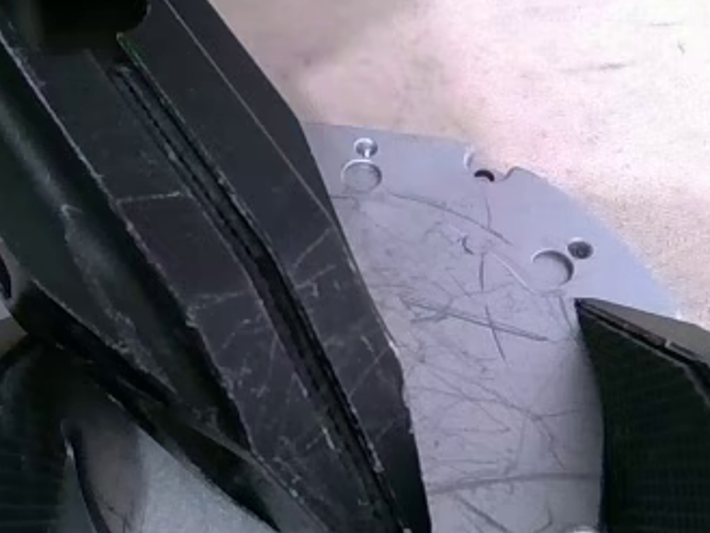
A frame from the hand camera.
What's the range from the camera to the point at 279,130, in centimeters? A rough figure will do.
9 cm
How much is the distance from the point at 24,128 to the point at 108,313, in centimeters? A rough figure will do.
2 cm
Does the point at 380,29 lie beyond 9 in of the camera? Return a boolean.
false
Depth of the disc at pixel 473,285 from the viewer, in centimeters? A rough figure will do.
10 cm
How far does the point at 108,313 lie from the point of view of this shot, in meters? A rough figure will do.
0.07 m
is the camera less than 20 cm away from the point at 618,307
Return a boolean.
true
